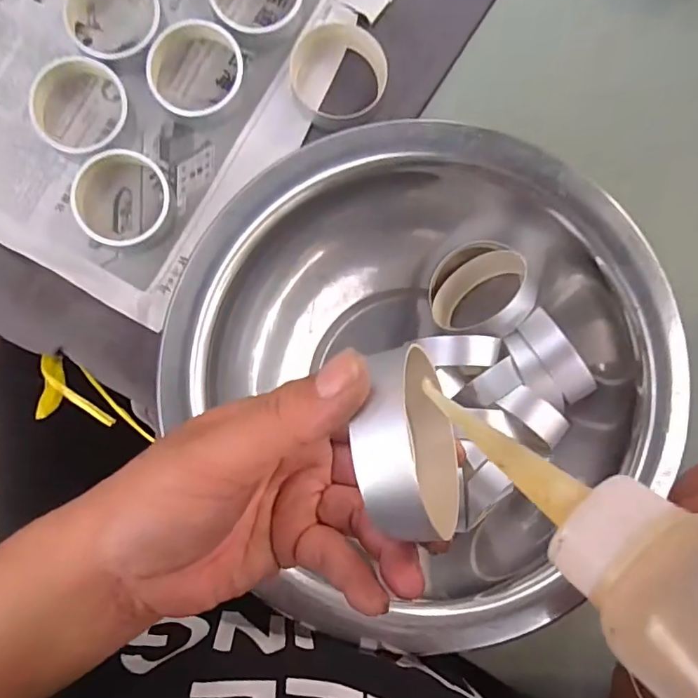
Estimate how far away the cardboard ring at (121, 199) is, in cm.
35.7
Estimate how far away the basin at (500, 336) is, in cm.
33.7
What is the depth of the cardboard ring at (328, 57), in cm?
36.2
